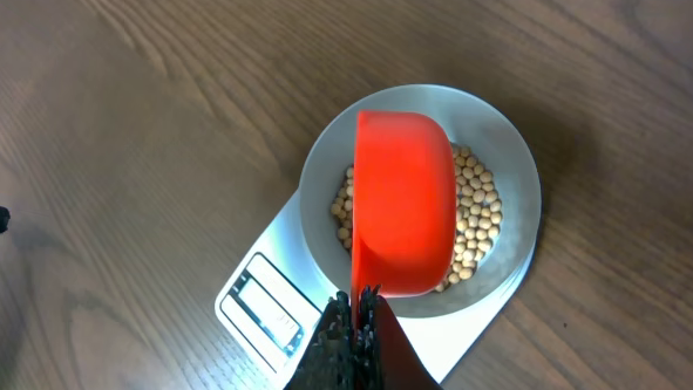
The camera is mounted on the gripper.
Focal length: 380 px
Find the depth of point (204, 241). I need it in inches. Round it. 12 in
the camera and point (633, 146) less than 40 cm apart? yes
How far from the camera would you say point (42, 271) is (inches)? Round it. 14 in
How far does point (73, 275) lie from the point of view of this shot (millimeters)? 348 mm
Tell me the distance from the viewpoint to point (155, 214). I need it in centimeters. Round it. 34 cm
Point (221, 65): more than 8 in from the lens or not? yes
